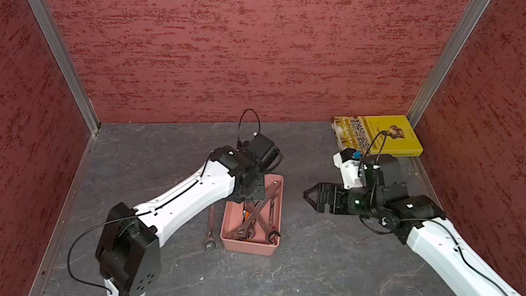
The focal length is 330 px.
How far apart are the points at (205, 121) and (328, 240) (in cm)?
62.3
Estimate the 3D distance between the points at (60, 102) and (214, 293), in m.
0.76
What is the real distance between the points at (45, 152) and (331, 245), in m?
0.88
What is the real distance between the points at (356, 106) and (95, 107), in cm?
95.8
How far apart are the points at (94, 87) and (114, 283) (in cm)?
81.1
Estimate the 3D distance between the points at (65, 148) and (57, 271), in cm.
39.6
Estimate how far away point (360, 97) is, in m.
1.17
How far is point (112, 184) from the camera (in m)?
1.06
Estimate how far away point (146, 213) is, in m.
0.50
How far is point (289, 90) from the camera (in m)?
1.15
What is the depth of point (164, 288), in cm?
86.0
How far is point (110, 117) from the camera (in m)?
1.25
